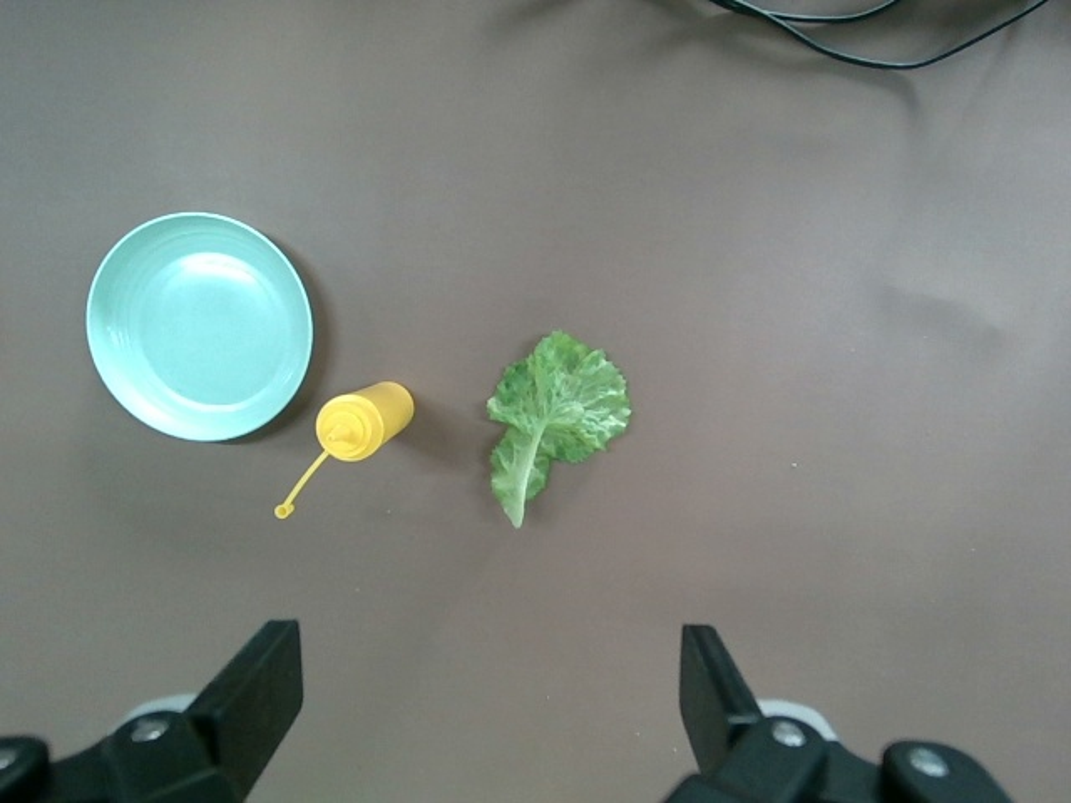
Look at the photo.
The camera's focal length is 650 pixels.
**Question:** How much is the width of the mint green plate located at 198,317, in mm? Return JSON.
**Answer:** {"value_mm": 197}

